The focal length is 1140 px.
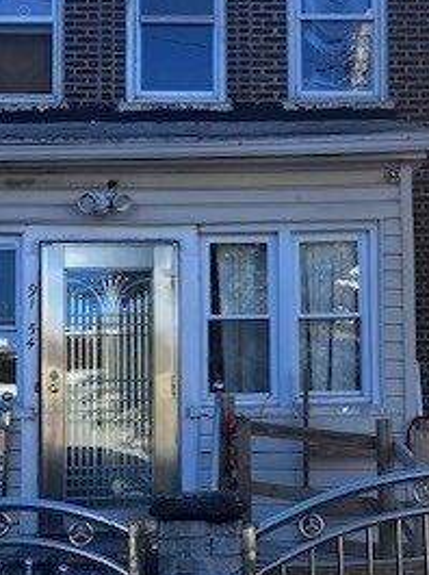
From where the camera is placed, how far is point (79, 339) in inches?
374

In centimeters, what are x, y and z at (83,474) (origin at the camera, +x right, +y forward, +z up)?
(-107, 936, -153)

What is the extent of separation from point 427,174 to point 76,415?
149 inches

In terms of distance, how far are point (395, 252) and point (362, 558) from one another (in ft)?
9.83

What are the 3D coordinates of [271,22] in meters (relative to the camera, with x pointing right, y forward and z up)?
(0.52, 10.46, 2.38)

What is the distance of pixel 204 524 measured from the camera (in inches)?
172

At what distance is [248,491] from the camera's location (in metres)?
7.11

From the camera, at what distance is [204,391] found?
9390 mm

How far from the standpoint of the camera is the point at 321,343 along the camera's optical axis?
9.51m

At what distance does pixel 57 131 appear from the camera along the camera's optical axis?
9643mm

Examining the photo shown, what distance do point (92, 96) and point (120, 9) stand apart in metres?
0.86

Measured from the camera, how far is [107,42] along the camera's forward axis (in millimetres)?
10493

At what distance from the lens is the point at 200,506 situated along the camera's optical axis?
4.36 m

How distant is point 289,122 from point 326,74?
79 centimetres

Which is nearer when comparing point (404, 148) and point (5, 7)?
point (404, 148)

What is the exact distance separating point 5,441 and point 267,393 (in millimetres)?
2159

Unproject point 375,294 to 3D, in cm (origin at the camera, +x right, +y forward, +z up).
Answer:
(133, 936, -6)

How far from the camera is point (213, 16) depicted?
10.6 meters

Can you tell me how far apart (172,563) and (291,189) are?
17.9 ft
